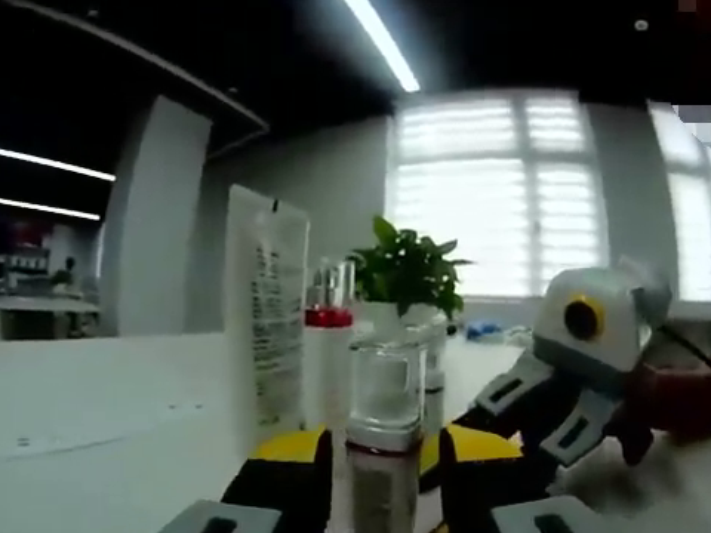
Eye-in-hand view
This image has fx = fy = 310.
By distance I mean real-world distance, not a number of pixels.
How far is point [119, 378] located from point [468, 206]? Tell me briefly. distance from point [119, 378] to point [468, 206] is roughly 2.36 metres
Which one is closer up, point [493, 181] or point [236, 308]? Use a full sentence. Between point [493, 181] and point [236, 308], the lens is nearest to point [236, 308].
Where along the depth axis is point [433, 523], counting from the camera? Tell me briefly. Point [433, 523] appears at a camera distance of 0.14 metres.
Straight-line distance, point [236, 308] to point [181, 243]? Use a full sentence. Measured point to point, point [236, 308] and point [181, 243] are 2.72 metres apart.
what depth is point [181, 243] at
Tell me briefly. By my estimate, point [181, 243] is 2.41 metres from the camera.
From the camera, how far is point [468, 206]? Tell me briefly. Point [468, 206] appears at a camera distance of 2.27 metres.
